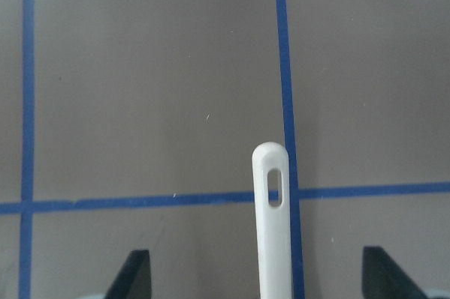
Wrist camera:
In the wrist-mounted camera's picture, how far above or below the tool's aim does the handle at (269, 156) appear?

Up by 17 millimeters

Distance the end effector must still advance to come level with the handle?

164 millimeters

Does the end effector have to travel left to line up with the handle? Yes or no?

No

